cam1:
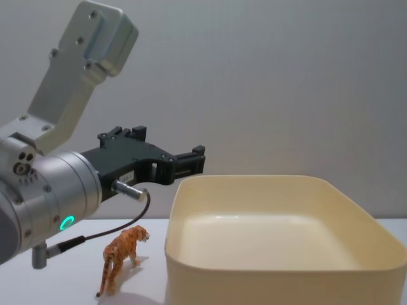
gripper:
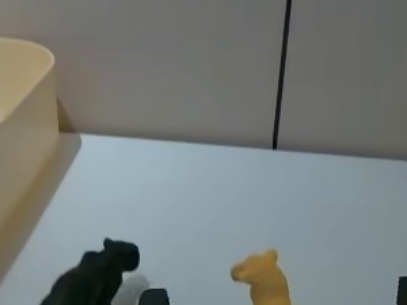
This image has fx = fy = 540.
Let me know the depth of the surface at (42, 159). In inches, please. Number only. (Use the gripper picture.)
17.5

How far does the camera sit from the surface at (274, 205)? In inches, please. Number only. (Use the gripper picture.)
16.9

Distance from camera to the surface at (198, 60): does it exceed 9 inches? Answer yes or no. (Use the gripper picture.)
yes

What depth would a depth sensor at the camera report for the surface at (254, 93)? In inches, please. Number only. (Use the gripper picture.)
19.1

